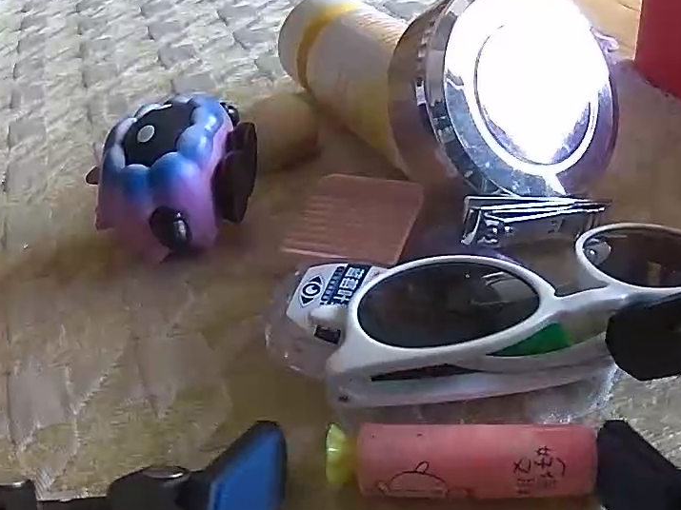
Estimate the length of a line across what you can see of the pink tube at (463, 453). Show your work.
Actual span ≈ 1.7 cm
Endpoints: (463, 423), (463, 500)
Apparent span = 500 - 423 = 77 px
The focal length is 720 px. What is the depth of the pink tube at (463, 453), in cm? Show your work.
Distance from the camera = focal length · actual span / apparent span = 720 · 1.7 / 77 = 15.9 cm
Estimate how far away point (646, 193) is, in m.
0.245
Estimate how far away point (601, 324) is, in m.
0.162
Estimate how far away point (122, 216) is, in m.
0.197
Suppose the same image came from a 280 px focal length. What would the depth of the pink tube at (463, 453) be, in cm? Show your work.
Distance from the camera = focal length · actual span / apparent span = 280 · 1.7 / 77 = 6.2 cm
